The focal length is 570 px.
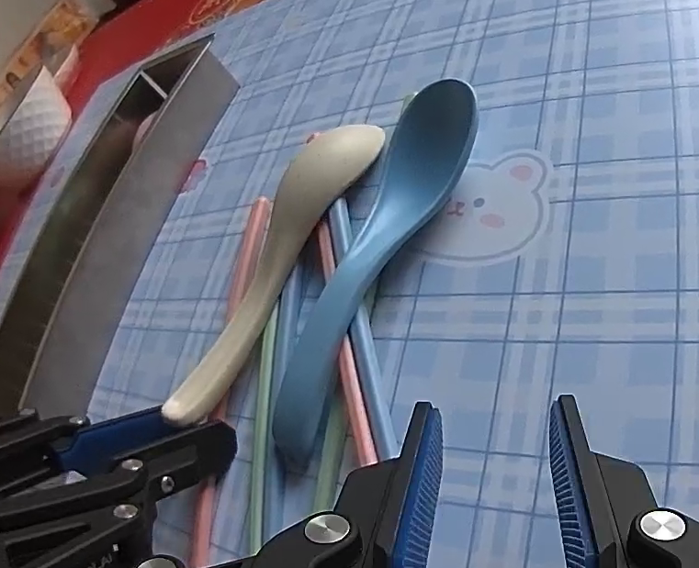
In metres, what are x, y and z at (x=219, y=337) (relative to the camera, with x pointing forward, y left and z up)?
(0.240, 0.057, -0.022)

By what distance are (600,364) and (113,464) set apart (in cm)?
15.1

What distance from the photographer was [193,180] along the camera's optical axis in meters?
0.321

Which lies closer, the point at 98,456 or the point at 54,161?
the point at 98,456

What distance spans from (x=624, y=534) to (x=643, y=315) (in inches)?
3.42

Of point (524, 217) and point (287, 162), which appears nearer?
point (524, 217)

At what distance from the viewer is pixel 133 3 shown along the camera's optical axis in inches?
32.28

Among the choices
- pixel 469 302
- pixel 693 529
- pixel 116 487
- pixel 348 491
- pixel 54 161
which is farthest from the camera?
pixel 54 161

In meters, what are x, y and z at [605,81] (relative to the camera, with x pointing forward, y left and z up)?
(0.189, -0.094, 0.078)

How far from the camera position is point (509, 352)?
161 millimetres

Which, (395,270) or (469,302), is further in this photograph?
(395,270)

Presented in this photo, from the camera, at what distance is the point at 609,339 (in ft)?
0.476

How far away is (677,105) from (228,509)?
8.53 inches

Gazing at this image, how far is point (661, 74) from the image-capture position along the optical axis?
177 millimetres

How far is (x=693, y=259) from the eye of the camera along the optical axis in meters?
0.140

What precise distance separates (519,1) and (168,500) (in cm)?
27.4

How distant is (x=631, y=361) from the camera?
5.45 inches

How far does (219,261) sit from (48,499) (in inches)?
5.88

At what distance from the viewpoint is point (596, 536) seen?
0.236 ft

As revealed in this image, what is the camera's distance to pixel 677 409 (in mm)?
125

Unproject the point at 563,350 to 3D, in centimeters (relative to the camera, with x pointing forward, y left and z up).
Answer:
(15.2, -6.0, -1.9)

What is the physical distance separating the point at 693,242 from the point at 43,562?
0.192 metres

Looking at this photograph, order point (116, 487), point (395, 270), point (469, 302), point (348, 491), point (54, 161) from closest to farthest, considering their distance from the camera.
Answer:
1. point (348, 491)
2. point (116, 487)
3. point (469, 302)
4. point (395, 270)
5. point (54, 161)
